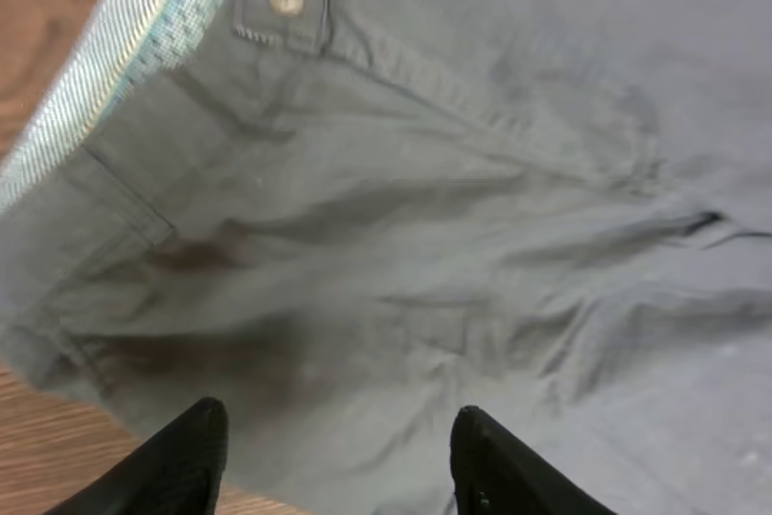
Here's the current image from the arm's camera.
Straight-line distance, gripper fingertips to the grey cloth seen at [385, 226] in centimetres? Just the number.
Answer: 14.6
